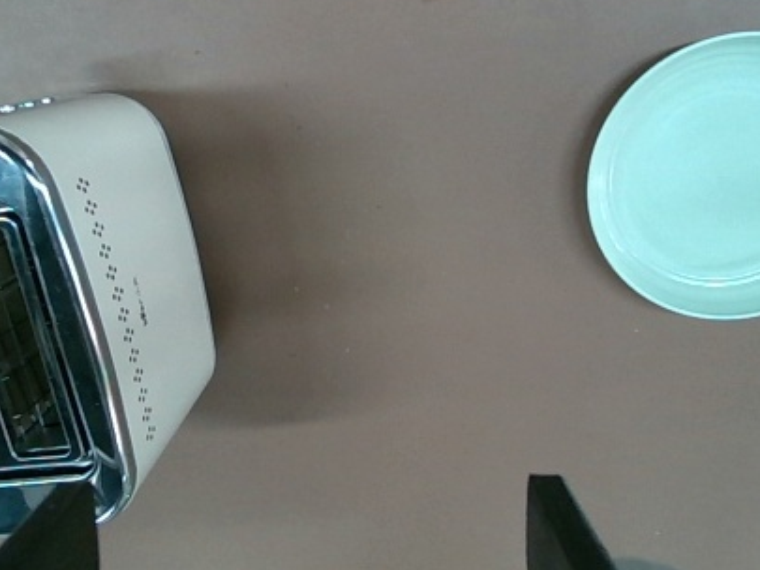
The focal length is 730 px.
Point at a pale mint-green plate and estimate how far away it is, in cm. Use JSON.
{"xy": [742, 164], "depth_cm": 50.2}
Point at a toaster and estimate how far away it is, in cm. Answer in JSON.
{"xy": [42, 207], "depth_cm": 37.4}
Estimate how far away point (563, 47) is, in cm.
49.9
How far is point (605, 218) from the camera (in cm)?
51.6
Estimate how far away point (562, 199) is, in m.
0.528
